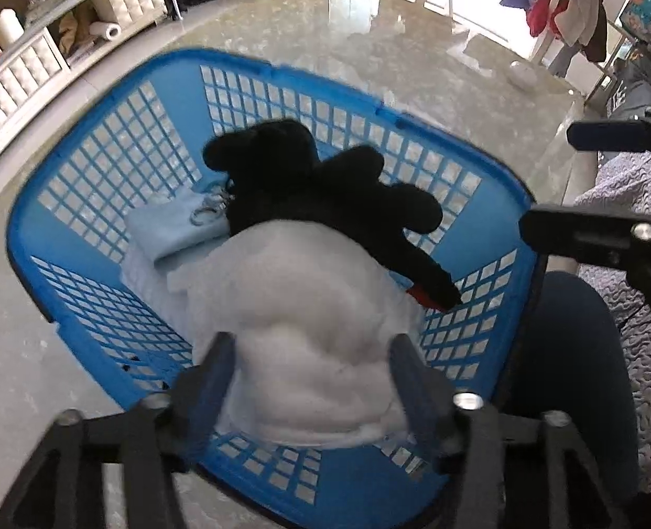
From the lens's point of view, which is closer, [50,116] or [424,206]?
[424,206]

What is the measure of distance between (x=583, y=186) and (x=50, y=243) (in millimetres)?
1332

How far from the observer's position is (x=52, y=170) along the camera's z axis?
0.138 metres

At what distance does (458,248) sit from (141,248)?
202mm

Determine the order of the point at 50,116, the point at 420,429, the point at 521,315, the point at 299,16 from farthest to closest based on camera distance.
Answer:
the point at 50,116
the point at 299,16
the point at 521,315
the point at 420,429

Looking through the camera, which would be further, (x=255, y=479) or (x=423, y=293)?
(x=423, y=293)

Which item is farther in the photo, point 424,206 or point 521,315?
point 424,206

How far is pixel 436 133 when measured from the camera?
141 mm

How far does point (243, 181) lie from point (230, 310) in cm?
7.7

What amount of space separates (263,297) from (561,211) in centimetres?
11.0

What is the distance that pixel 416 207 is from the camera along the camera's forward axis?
17.0cm

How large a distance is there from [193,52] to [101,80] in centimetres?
136.3

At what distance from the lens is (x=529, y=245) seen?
3.95 inches

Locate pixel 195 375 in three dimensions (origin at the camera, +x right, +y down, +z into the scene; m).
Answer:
(-0.038, 0.033, 0.085)

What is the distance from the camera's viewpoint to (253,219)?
6.52 inches

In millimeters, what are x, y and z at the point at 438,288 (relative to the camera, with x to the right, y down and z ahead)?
(64, 14, 174)

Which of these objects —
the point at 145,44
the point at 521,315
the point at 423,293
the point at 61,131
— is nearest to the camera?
the point at 521,315

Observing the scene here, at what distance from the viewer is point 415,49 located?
0.376 m

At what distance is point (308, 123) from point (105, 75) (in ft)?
4.790

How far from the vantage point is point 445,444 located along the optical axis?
64mm

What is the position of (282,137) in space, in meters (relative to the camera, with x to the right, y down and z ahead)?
(-0.021, -0.065, 0.154)

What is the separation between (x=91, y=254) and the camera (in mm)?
188

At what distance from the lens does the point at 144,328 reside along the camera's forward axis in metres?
0.172
